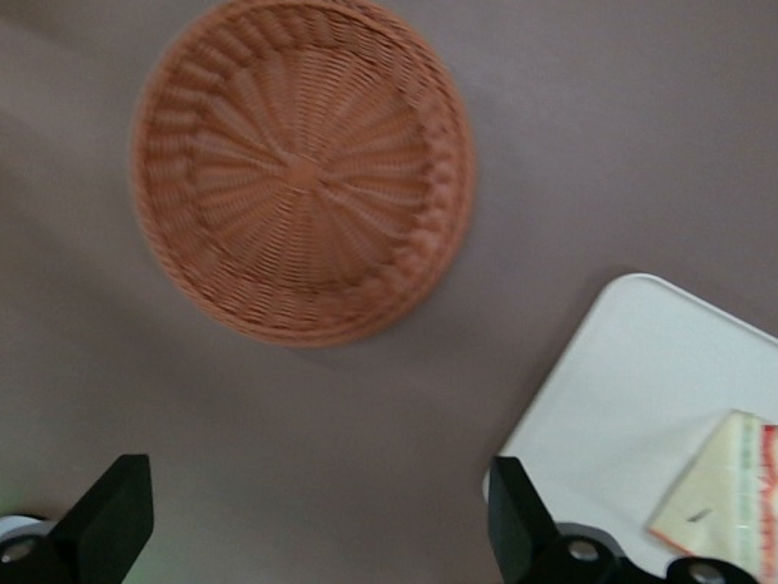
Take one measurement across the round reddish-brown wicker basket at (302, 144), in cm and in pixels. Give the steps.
True span ~ 28.7 cm
Opposite edges: (134, 165), (472, 165)
Span in pixels = 472 - 134 = 338 px
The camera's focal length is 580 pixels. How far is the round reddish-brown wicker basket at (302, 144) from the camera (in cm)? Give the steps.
Depth = focal length * true span / span in pixels = 580 * 28.7 / 338 = 49.2 cm
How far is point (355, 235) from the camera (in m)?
0.518
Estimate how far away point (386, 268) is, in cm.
51.3
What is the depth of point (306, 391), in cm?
56.7
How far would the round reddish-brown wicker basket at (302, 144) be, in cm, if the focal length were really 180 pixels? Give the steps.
Depth = focal length * true span / span in pixels = 180 * 28.7 / 338 = 15.3 cm
